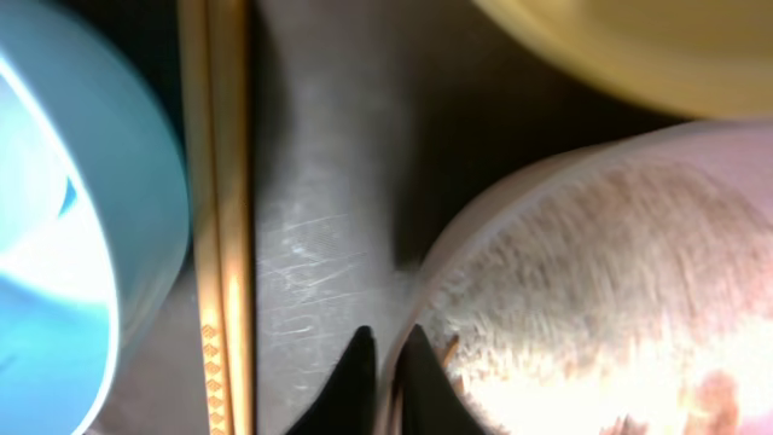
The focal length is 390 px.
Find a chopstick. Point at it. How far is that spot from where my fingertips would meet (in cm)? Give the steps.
Where the fingertips would meet: pixel (382, 359), depth: about 9.5 cm
Chopstick: pixel (213, 18), depth: about 9.1 cm
Ahead = object depth - fingertip depth = 9.1 - 9.5 = -0.4 cm
Right of the fingertips: about -3.9 cm
Down from the fingertips: about -8.1 cm
Straight-line distance = sqrt(ahead^2 + right^2 + down^2) = sqrt((-0.4)^2 + (-3.9)^2 + (-8.1)^2) = 9.0 cm
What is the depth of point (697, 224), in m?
0.101
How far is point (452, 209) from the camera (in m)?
0.107
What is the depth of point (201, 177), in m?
0.104
